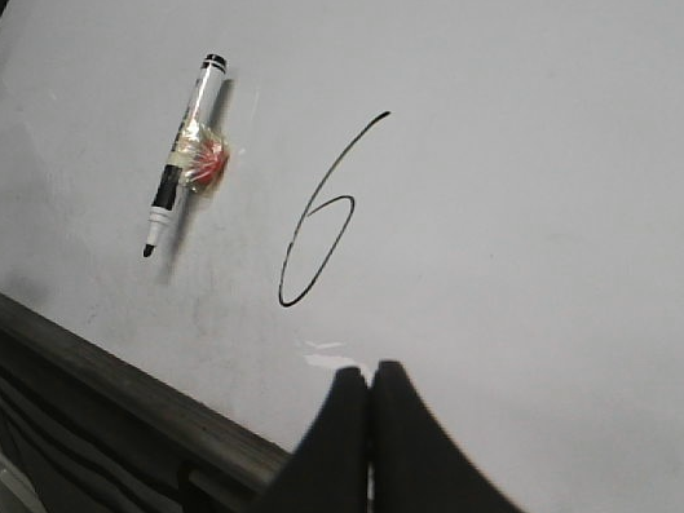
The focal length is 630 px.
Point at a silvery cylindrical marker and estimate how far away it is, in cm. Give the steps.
Pixel: (213, 67)
Endpoints: (145, 256), (219, 56)
Apparent span = sqrt((219 - 145)^2 + (256 - 56)^2) = 213 px
Actual span ≈ 13.9 cm
Depth = focal length * actual span / apparent span = 630 * 13.9 / 213 = 41.1 cm
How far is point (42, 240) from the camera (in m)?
0.509
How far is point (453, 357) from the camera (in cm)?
27.7
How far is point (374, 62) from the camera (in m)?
0.361
